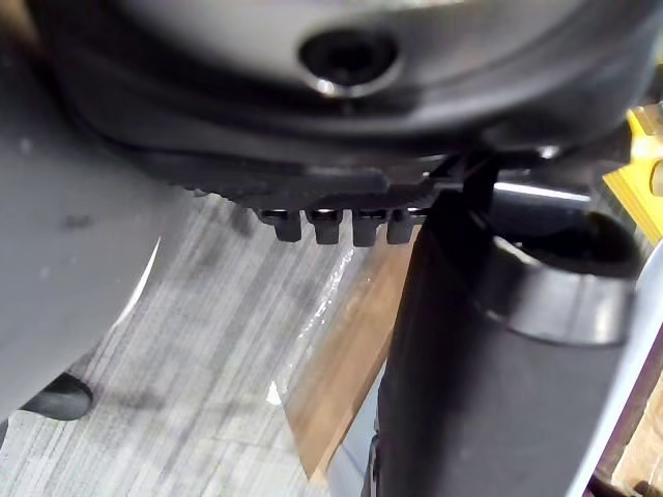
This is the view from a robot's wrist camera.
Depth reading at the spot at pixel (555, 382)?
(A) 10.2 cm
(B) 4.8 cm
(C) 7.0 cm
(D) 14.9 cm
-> B
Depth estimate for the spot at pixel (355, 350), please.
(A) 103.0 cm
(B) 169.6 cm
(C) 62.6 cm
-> C
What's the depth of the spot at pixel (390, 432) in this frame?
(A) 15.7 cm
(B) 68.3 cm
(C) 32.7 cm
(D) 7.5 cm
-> D
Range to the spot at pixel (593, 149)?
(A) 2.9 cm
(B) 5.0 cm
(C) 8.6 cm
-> B
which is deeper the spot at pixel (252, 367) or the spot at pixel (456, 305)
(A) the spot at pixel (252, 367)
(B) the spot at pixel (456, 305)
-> A
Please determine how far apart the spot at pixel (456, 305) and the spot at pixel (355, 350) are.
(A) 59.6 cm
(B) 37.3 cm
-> A
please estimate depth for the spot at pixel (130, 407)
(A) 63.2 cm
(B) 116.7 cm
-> A
